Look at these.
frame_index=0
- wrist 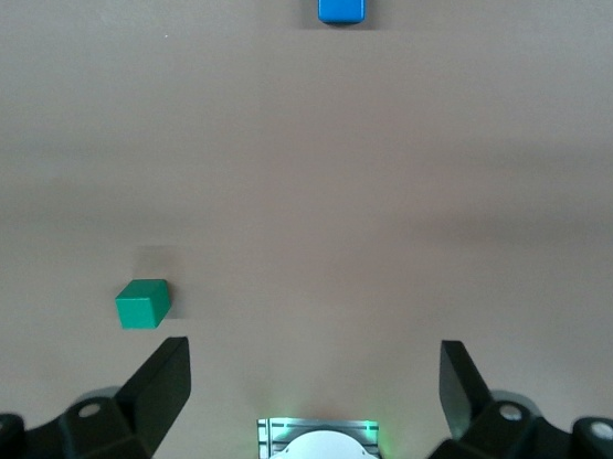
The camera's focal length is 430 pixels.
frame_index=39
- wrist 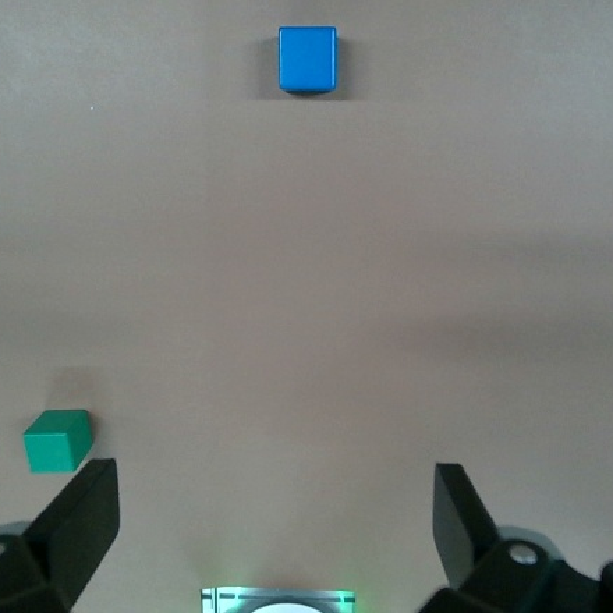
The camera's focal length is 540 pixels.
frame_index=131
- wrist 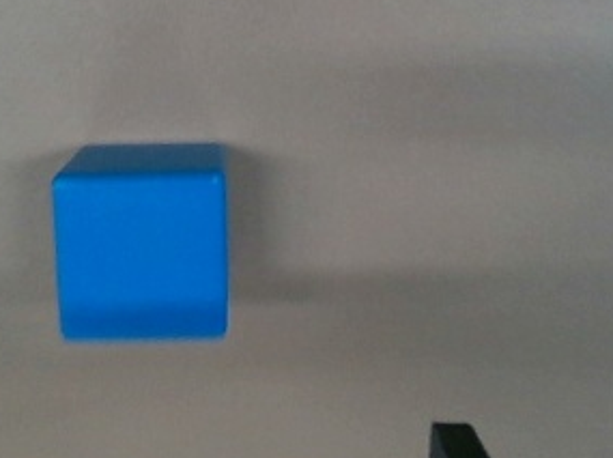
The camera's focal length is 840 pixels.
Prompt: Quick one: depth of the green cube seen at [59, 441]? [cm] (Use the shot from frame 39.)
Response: Approx. 56.7 cm

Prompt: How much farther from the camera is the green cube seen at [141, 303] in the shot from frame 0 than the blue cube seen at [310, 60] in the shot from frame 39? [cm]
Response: 11.0 cm

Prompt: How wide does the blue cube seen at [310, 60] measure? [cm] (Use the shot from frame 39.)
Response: Approx. 5.1 cm

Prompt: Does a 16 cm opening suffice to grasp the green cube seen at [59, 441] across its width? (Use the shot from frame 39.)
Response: Yes

